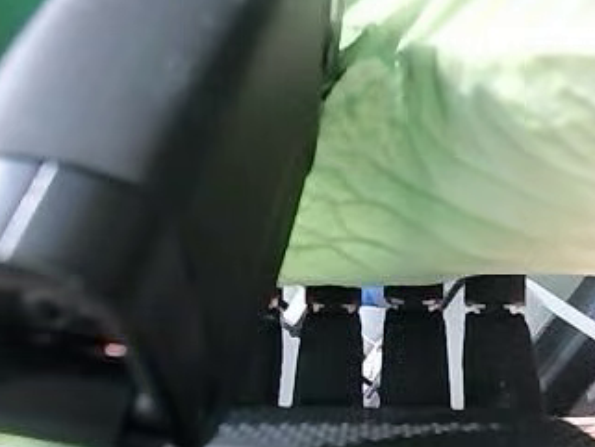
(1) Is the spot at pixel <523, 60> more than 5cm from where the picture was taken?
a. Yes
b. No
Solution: a
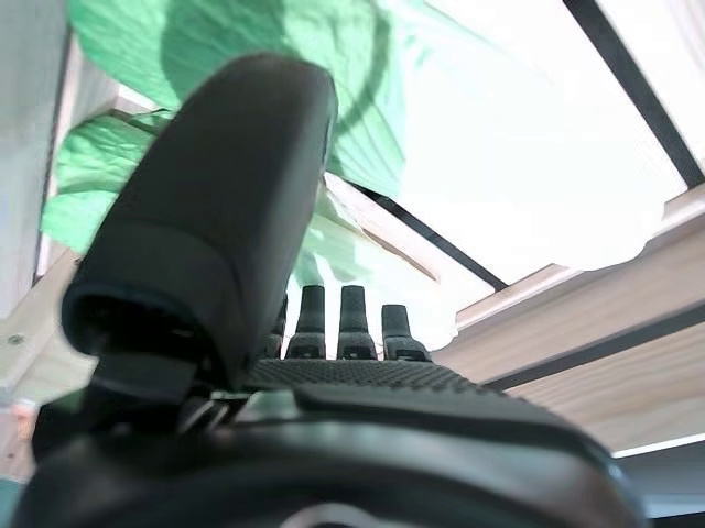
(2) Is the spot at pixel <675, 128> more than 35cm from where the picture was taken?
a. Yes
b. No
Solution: b
